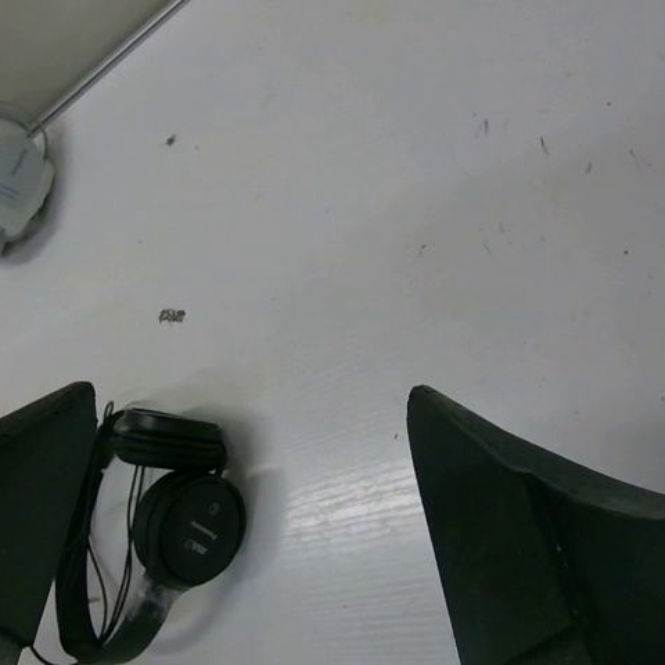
What's the camera depth reading for the earcup near <189, 527>, in cm? Just the number.
32.2
Grasp planning: width of the earcup near <189, 527>, in cm? Just the number.
6.8
